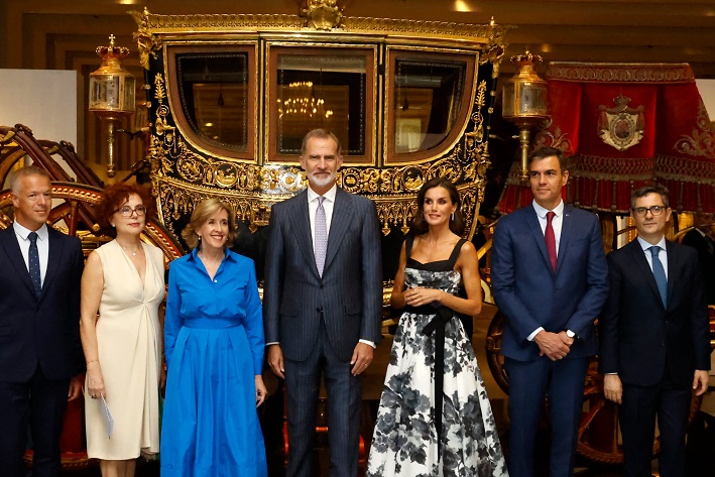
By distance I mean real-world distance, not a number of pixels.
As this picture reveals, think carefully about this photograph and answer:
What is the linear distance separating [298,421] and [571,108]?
2.16 meters

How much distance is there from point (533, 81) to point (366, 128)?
838 mm

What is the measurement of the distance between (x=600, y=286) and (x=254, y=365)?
1.41 meters

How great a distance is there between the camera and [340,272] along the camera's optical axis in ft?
11.6

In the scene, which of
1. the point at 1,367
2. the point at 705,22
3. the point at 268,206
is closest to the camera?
the point at 1,367

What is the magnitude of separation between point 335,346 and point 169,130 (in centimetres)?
146

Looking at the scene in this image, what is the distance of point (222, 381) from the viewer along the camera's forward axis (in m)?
3.47

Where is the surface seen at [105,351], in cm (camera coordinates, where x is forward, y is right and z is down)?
(346, -97, 43)

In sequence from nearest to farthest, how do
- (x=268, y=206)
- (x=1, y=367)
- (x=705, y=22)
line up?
(x=1, y=367)
(x=268, y=206)
(x=705, y=22)

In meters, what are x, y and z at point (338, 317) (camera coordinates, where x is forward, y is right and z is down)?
(3.53, -0.07, 0.31)

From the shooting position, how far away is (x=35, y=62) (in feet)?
43.6

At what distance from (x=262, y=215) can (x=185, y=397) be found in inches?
43.7

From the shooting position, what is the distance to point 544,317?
144 inches

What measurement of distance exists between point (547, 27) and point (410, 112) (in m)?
9.59

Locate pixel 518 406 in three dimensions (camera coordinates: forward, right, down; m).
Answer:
(3.69, 0.65, 0.68)

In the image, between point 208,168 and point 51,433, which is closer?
point 51,433

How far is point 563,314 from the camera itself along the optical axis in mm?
3650

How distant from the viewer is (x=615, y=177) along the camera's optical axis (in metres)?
4.60

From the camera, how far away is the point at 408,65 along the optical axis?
4.43 metres

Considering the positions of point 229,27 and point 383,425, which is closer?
point 383,425

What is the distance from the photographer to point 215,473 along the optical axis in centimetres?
345

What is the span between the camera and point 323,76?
4.37 metres
